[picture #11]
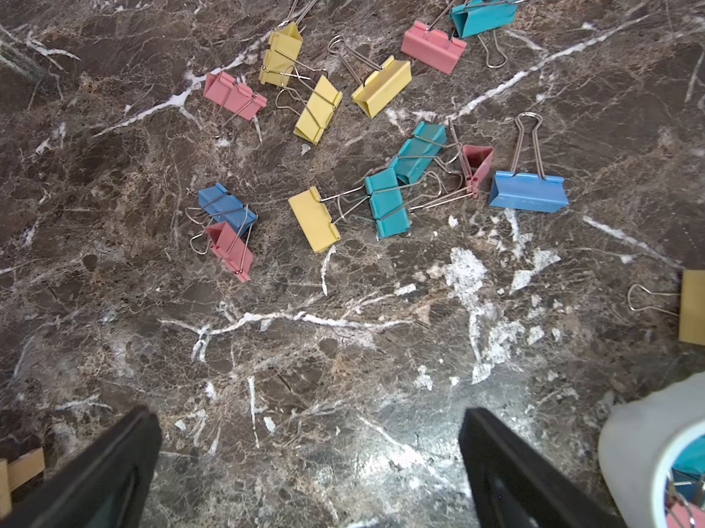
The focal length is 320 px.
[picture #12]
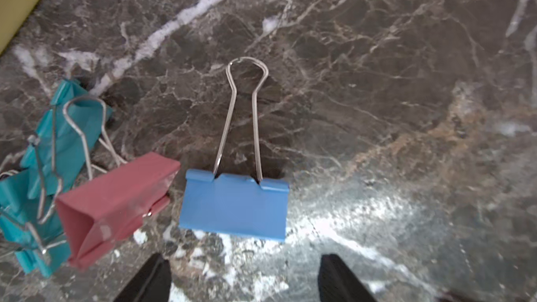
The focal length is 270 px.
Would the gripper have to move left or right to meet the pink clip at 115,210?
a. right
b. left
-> b.
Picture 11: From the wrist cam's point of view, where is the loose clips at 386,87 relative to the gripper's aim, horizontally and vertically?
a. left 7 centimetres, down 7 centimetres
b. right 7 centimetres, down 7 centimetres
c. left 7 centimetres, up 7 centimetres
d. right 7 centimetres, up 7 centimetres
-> d.
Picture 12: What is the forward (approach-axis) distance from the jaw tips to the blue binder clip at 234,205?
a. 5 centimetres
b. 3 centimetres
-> b.
